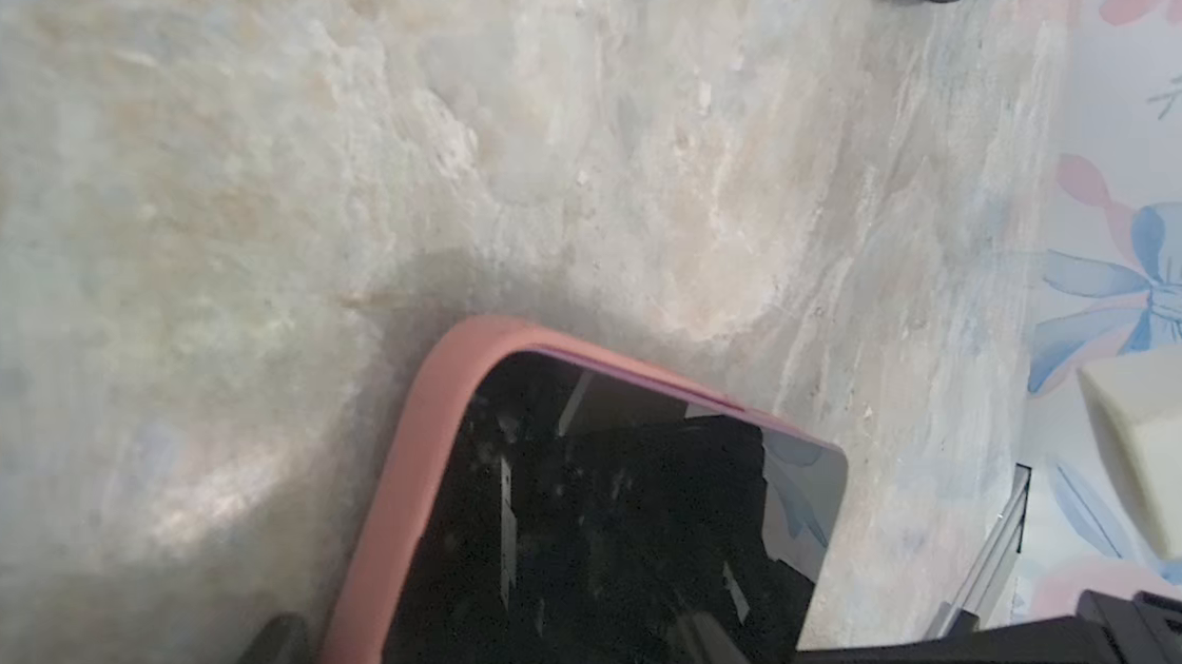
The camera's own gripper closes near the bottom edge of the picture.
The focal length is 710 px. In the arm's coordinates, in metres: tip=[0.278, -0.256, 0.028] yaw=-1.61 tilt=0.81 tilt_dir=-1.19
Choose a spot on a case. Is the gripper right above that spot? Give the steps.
Case: pixel (372, 529)
Spot straight below the gripper: (445, 626)
Gap right in the image ~ -0.007 m
Gap up in the image ~ 0.013 m
Image right, in the arm's axes = (cos(yaw), sin(yaw)) = (cos(-1.61), sin(-1.61)) = (-0.039, -0.999)
Image up, in the arm's axes = (-sin(yaw), cos(yaw)) = (0.999, -0.039)
Move = gap right * image right + gap up * image up = -0.007 * (-0.039, -0.999) + 0.013 * (0.999, -0.039) = (0.013, 0.006) m
Goal = tip + move = (0.278, -0.256) + (0.013, 0.006) = (0.291, -0.250) m
Distance to move = sqrt(0.013**2 + 0.006**2) = 0.014 m
Lined up (within 0.02 m)? 0.014 < 0.02, so yes
